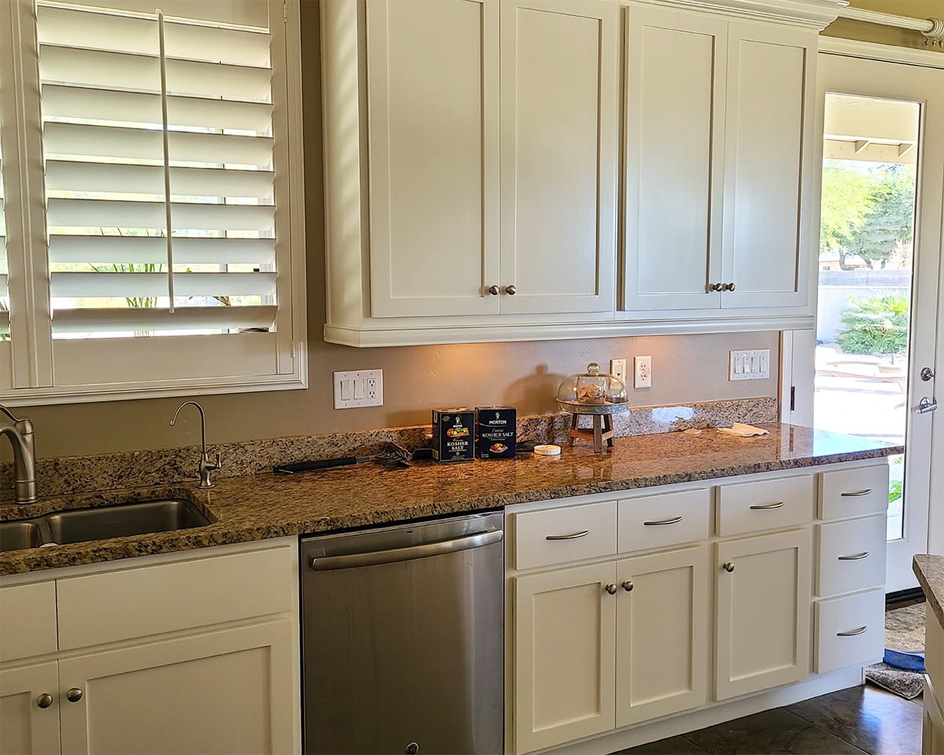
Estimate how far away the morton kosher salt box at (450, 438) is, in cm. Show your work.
Edges: (453, 408), (453, 462)
Physical size ≈ 16.7 cm
Size in the image = 462 - 408 = 54 px
Focal length ≈ 890 px
Depth = focal length × physical size / size in the image = 890 × 16.7 / 54 = 275.2 cm
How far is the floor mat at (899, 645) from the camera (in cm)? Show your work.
Edges: (911, 604), (909, 700)
Physical size ≈ 37.7 cm
Size in the image = √((911 - 909)² + (700 - 604)²) = 96 px
Depth = focal length × physical size / size in the image = 890 × 37.7 / 96 = 349.5 cm
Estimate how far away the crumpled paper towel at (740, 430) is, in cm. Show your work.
Edges: (717, 428), (768, 434)
Physical size ≈ 19.2 cm
Size in the image = √((768 - 717)² + (434 - 428)²) = 51 px
Depth = focal length × physical size / size in the image = 890 × 19.2 / 51 = 335.1 cm
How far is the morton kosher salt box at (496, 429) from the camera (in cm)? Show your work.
Edges: (496, 406), (496, 459)
Physical size ≈ 16.8 cm
Size in the image = 459 - 406 = 53 px
Depth = focal length × physical size / size in the image = 890 × 16.8 / 53 = 282.1 cm
